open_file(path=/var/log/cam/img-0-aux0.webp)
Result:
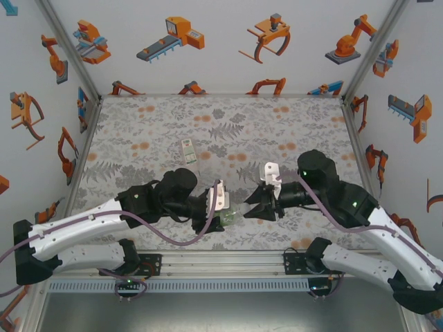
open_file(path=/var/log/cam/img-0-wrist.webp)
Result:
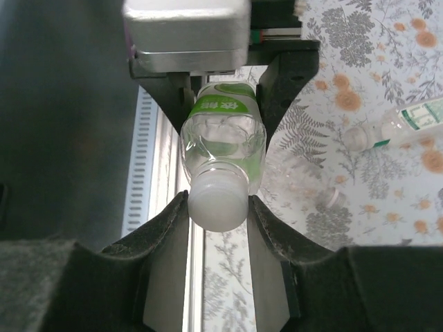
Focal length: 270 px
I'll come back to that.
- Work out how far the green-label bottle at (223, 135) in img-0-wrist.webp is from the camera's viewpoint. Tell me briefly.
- Depth: 6.6 inches.
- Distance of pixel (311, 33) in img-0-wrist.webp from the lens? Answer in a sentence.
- It's 21.6 inches away.
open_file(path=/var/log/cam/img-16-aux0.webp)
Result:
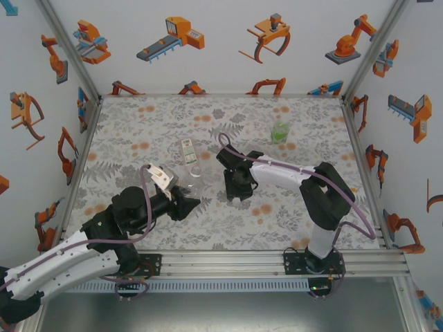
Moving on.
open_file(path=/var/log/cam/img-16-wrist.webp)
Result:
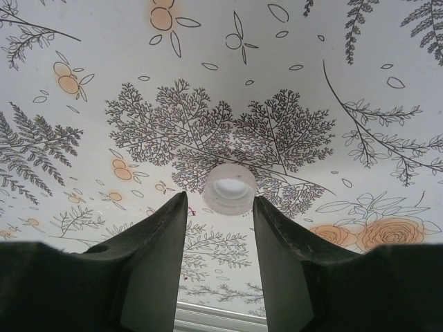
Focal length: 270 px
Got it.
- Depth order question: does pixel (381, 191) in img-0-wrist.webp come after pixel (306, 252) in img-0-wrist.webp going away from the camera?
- Yes
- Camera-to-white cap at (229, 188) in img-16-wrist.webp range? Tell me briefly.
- Depth: 6.3 inches.
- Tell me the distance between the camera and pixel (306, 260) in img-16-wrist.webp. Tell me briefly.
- 2.3 inches, roughly.
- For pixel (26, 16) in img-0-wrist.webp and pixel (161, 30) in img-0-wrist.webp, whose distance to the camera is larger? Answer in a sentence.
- Pixel (26, 16) in img-0-wrist.webp is the more distant one.
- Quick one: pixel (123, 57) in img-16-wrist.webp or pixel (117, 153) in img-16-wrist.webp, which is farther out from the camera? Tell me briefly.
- Probably pixel (117, 153) in img-16-wrist.webp.
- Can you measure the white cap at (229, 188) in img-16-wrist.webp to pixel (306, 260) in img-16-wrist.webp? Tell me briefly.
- 4.0 inches or so.
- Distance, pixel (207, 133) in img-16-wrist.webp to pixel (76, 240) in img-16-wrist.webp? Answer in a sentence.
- I'd say 6.4 inches.
